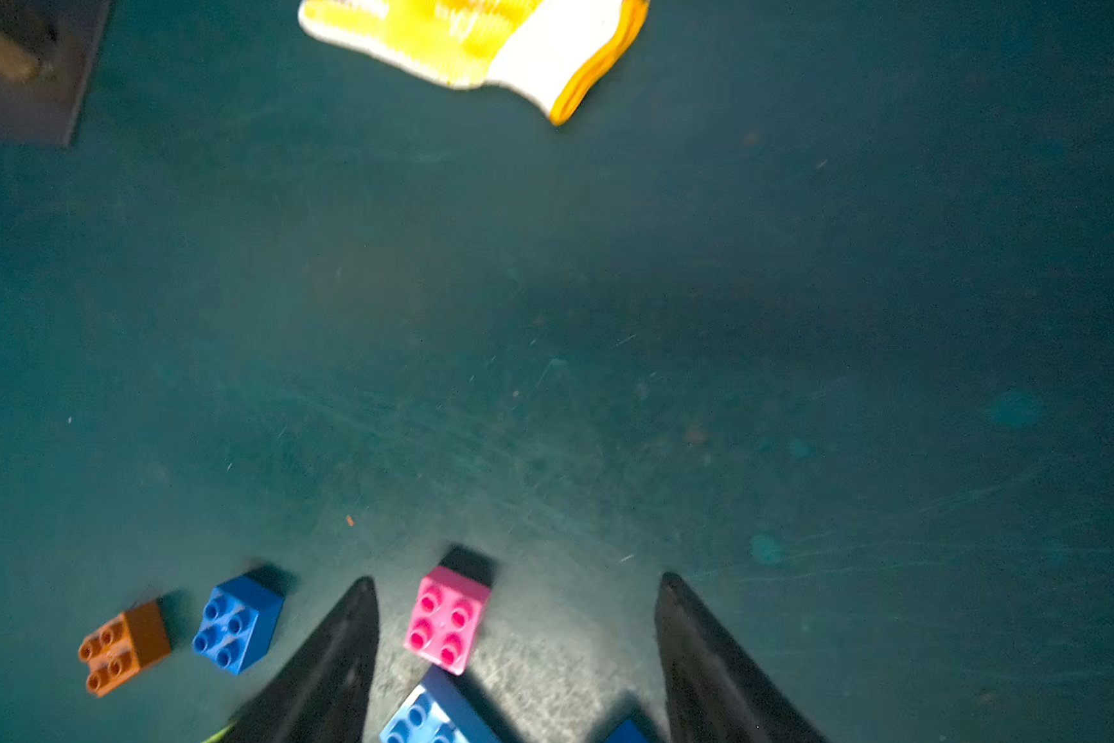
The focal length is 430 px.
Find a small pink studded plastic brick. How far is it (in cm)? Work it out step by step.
Position in the image: (453, 598)
Endpoints: (413, 609), (476, 629)
Size in pixels = sqrt((476 - 413)^2 + (629 - 609)^2) = 66 px
Actual size: about 3.2 cm
Distance from the camera = focal length * actual size / size in pixels = 430 * 3.2 / 66 = 20.8 cm
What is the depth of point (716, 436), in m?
0.215
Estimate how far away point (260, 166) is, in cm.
29.6
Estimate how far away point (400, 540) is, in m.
0.239
